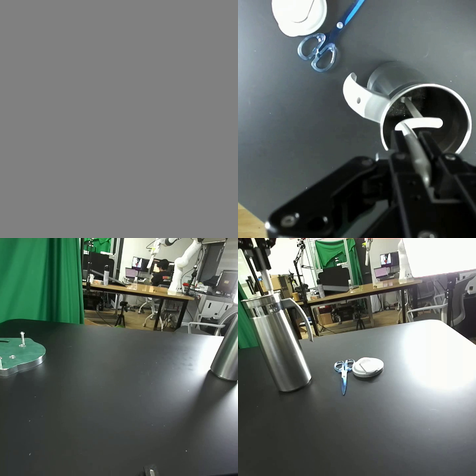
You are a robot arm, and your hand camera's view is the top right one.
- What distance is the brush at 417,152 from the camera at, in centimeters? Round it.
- Its depth is about 14 cm.
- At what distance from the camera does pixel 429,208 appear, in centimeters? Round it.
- The depth is 8 cm.
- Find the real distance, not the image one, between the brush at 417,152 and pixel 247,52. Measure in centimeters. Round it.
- The distance is about 40 cm.
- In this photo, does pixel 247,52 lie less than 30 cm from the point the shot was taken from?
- no
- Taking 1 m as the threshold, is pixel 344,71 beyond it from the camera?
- no
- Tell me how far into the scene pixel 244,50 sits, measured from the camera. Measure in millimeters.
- Maybe 435 mm.
